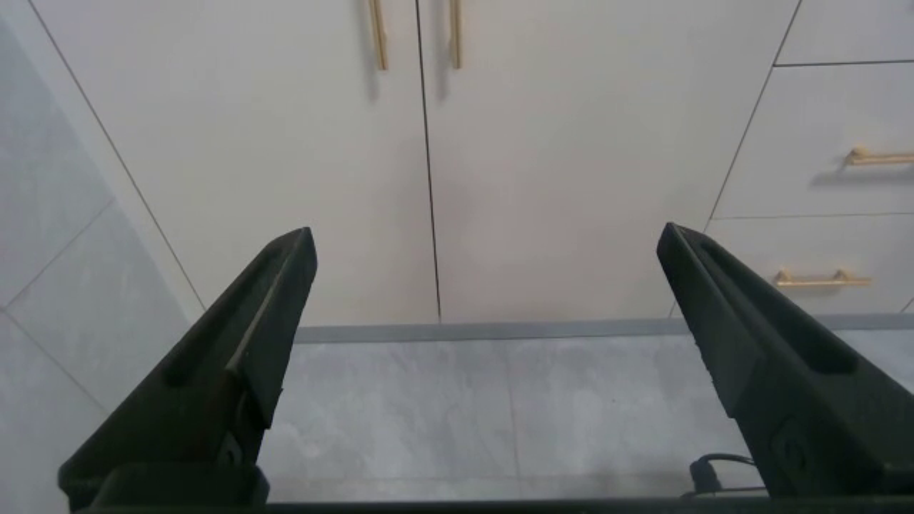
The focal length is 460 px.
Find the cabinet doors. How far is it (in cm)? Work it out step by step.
Location: (573, 143)
Edges: (432, 160), (730, 160)
Span in pixels = 730 − 432 = 298 px
True span ≈ 40.9 cm
Depth = focal length × true span ÷ span in pixels = 460 × 40.9 ÷ 298 = 63.1 cm
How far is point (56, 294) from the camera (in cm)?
53.0
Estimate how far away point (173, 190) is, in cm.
62.5
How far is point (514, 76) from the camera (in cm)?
54.1
